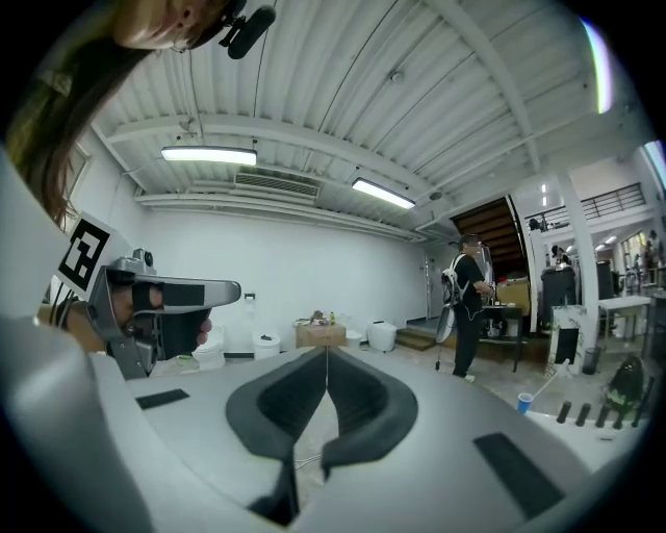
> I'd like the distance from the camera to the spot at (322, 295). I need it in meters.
2.82
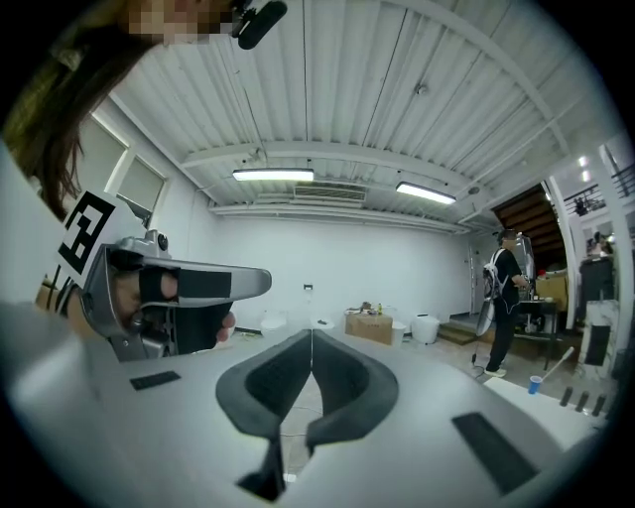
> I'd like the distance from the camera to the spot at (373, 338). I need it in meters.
1.97
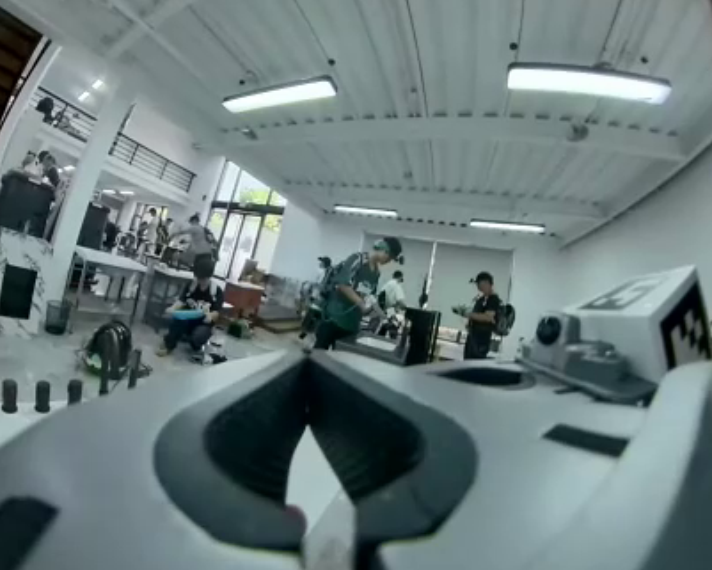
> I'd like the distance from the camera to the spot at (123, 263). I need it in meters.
2.13
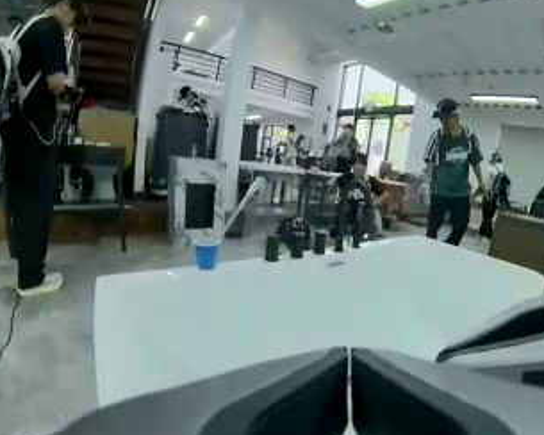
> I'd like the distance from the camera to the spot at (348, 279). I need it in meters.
1.00
